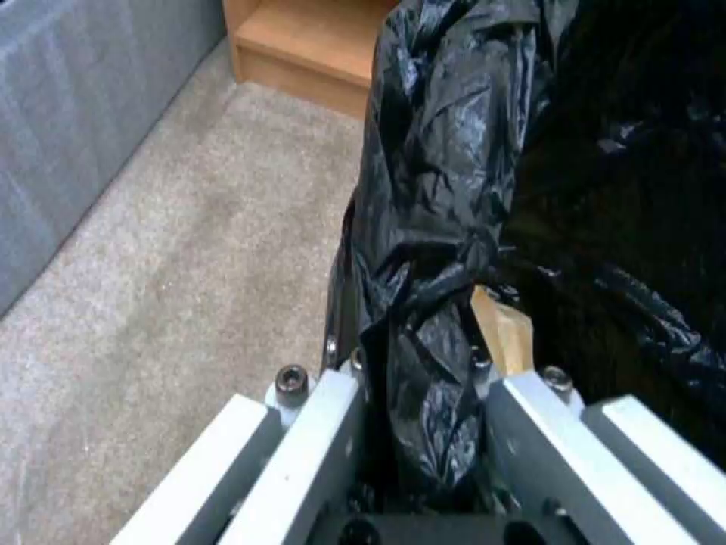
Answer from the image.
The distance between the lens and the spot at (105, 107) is 47.3 cm.
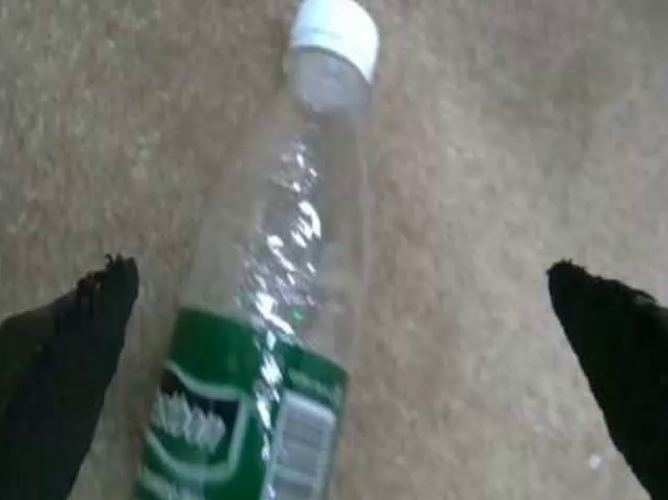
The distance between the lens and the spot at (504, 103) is 26.6 cm.
